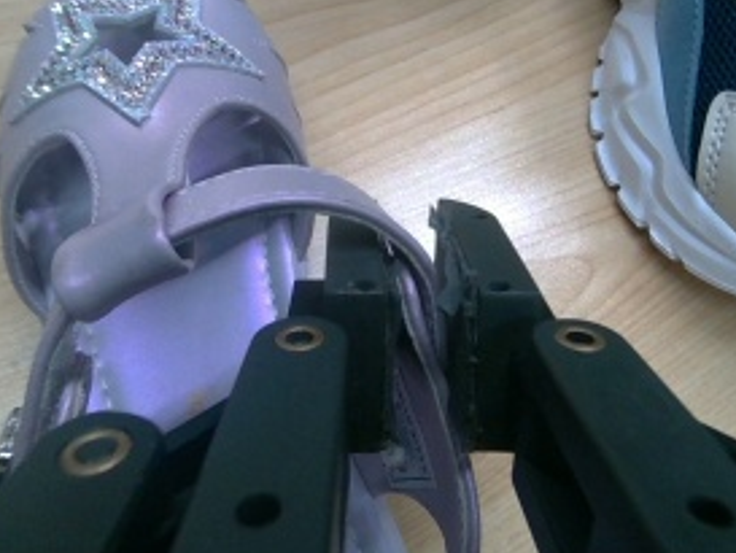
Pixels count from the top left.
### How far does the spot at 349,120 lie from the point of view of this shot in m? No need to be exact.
0.17

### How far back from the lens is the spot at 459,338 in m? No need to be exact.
0.09

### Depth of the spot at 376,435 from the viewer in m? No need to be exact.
0.08

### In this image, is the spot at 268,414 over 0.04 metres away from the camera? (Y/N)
Y

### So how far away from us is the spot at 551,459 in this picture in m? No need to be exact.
0.07

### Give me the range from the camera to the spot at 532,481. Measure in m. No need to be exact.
0.08

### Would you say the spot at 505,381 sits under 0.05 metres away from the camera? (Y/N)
N

